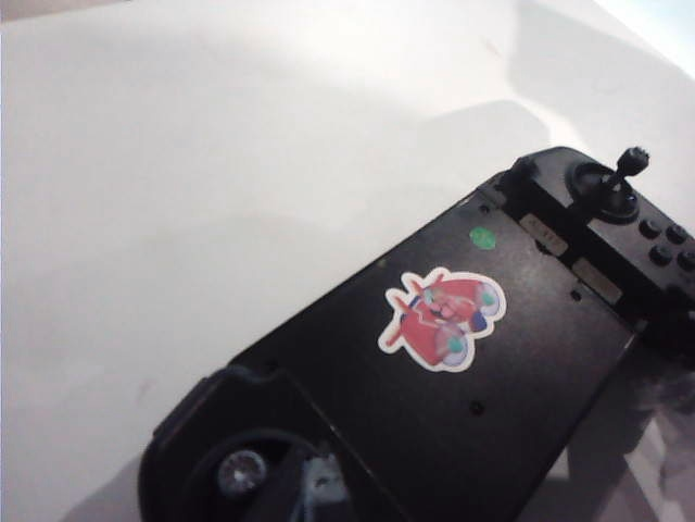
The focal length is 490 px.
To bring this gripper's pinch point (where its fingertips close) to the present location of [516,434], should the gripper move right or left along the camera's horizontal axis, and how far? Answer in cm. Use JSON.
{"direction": "right", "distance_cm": 5.5}

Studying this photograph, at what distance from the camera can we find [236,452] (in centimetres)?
10.9

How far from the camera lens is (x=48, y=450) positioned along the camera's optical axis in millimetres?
133

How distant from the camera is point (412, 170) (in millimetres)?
233

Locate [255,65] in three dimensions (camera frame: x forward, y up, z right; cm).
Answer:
(23.9, 9.5, -4.9)

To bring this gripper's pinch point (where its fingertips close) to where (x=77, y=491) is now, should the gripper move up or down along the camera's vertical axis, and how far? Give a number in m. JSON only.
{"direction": "down", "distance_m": 0.022}

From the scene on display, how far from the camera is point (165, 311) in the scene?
0.163m

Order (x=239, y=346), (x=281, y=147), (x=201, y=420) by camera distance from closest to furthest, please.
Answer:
(x=201, y=420) < (x=239, y=346) < (x=281, y=147)

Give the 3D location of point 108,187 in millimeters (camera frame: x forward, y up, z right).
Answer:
(180, 27, -91)

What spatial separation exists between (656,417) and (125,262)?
210 mm

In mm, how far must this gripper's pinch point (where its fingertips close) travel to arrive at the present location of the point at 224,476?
23

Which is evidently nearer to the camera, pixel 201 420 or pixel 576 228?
pixel 201 420

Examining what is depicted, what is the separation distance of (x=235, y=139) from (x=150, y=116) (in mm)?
34

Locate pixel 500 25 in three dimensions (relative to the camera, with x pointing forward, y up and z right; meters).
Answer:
(0.330, 0.158, 0.095)

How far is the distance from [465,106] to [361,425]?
0.200 metres

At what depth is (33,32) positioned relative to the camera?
20.8 centimetres

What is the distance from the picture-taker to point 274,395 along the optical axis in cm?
12.3

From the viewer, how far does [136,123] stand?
0.654ft

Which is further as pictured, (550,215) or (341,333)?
(550,215)

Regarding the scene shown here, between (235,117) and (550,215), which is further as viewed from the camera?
(235,117)

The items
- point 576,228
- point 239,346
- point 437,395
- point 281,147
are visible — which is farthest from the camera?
point 281,147

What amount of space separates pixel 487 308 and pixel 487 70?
18.9cm

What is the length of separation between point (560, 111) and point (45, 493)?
0.998 feet

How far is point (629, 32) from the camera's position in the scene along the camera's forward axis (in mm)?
385

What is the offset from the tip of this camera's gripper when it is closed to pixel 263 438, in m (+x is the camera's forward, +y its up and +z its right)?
(0.019, -0.003, -0.012)

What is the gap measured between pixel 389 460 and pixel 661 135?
29.6cm

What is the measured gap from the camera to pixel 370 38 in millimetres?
279
